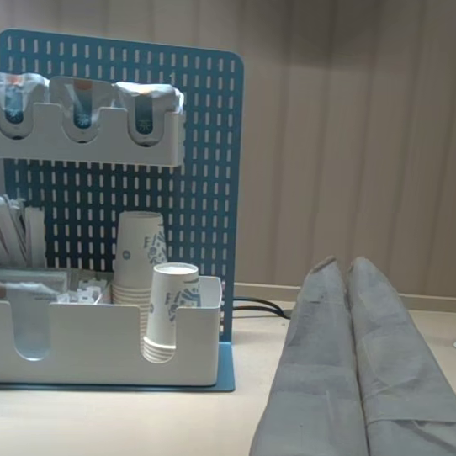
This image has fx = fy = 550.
[request] From end to end, how long is the cup near 141,238?
[reply] At its longest, the cup near 141,238 measures roughly 96 mm.
[request] How wide should I open the fingers to get around the cup near 141,238?
[reply] The cup near 141,238 measures 59 mm across.
[request] I'd like the distance from the camera to the cup near 141,238.
[reply] By my estimate, the cup near 141,238 is 674 mm from the camera.
